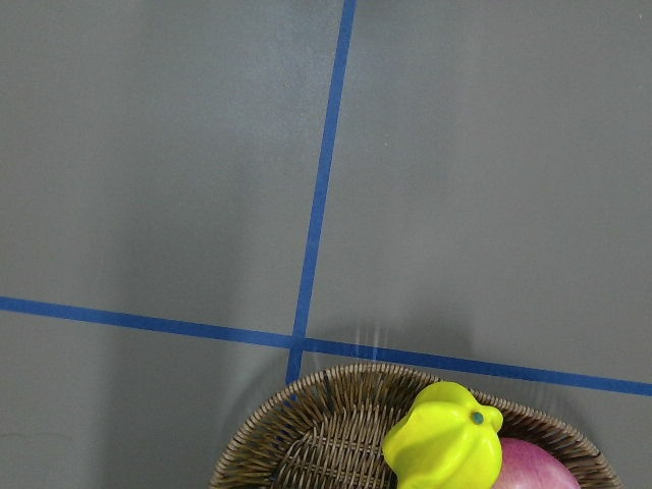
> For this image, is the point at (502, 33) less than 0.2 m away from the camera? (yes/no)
No
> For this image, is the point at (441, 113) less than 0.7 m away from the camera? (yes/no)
Yes
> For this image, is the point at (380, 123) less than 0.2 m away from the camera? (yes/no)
No
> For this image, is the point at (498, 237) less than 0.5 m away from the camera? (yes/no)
Yes
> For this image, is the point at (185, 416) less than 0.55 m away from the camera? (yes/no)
Yes
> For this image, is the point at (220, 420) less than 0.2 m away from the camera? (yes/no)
No
